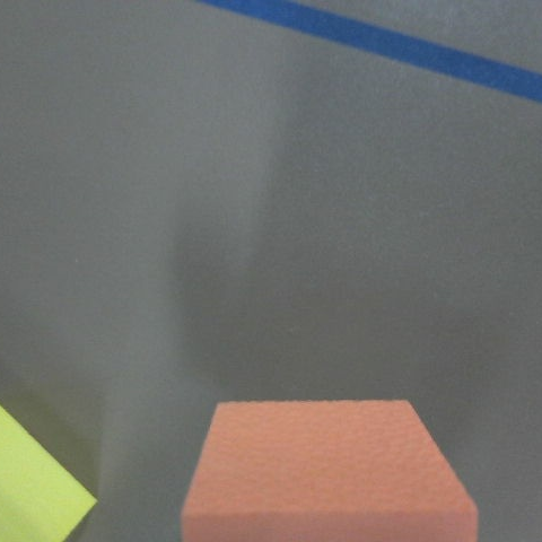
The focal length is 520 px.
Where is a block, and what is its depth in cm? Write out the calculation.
Pixel: (313, 471)
Endpoints: (195, 471), (452, 471)
Span in pixels = 452 - 195 = 257 px
Real span ≈ 4.7 cm
Depth = focal length × real span / span in pixels = 520 × 4.7 / 257 = 9.5 cm
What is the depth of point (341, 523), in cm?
8.4
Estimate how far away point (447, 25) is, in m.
0.200
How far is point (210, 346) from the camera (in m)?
0.215
